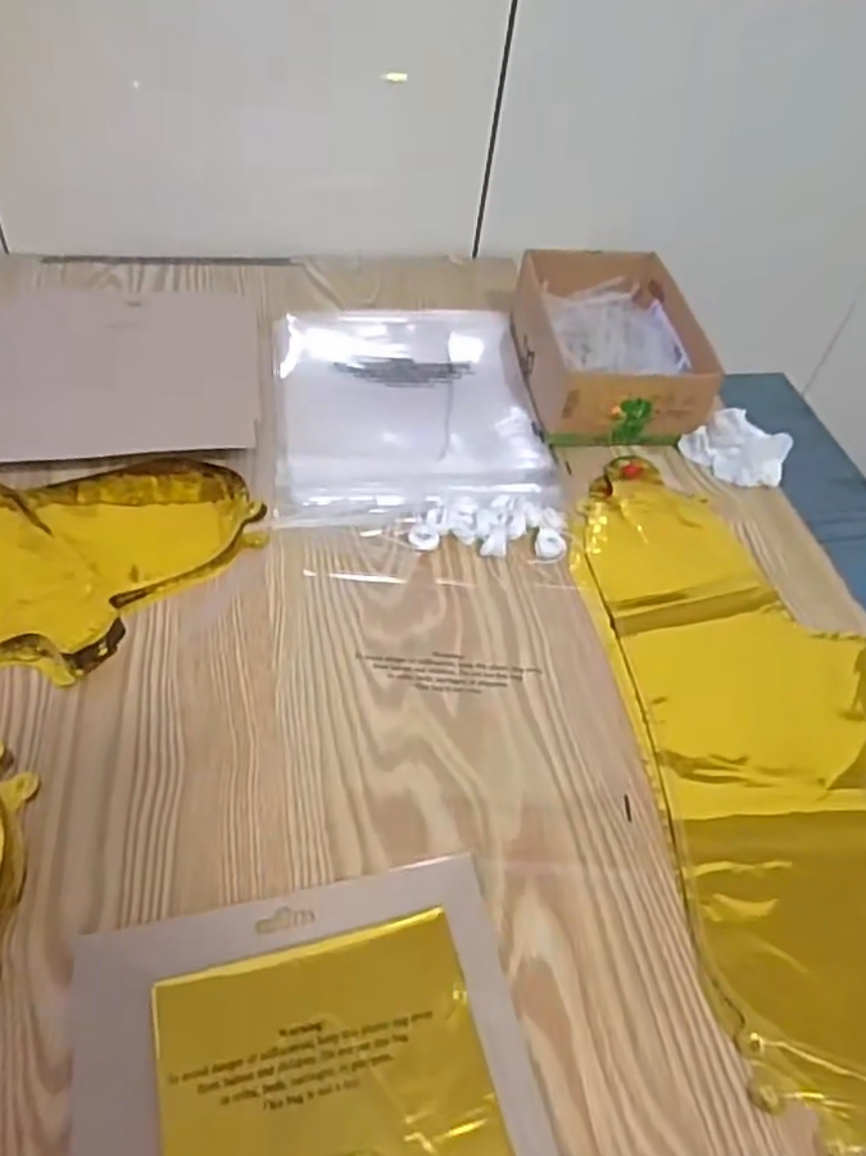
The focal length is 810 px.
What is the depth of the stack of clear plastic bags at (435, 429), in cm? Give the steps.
Edges: (276, 467), (557, 467)
True size ≈ 22.6 cm
Size in the image = 557 - 276 = 281 px
Distance = focal length * true size / size in the image = 810 * 22.6 / 281 = 65.1 cm
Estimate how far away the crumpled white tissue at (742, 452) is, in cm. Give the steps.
Edges: (685, 435), (778, 486)
True size ≈ 8.2 cm
Size in the image = sqrt((778 - 685)^2 + (486 - 435)^2) = 106 px
Distance = focal length * true size / size in the image = 810 * 8.2 / 106 = 62.7 cm
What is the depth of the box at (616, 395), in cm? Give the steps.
Edges: (513, 347), (713, 347)
True size ≈ 16.5 cm
Size in the image = 713 - 513 = 200 px
Distance = focal length * true size / size in the image = 810 * 16.5 / 200 = 66.8 cm
